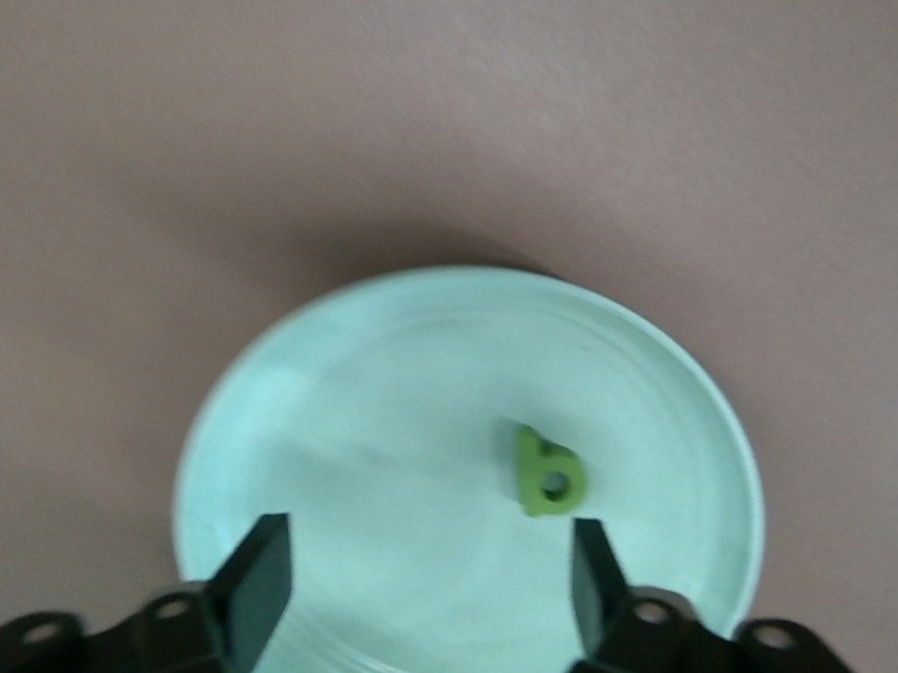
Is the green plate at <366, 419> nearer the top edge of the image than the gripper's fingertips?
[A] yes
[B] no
[A]
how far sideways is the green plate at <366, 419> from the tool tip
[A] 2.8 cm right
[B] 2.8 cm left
[B]
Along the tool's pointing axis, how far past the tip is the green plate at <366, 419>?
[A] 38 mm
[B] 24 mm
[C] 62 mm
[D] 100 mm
[C]
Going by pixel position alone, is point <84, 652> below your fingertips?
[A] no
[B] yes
[B]
